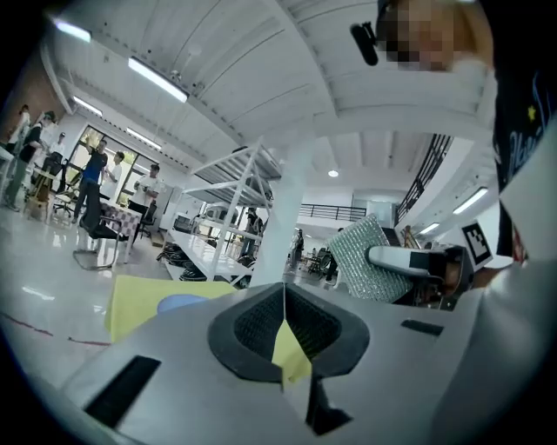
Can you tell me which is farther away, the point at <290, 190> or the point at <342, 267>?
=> point at <290, 190>
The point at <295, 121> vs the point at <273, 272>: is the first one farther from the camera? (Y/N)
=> Y.
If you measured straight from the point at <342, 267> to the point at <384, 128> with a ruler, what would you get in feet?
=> 7
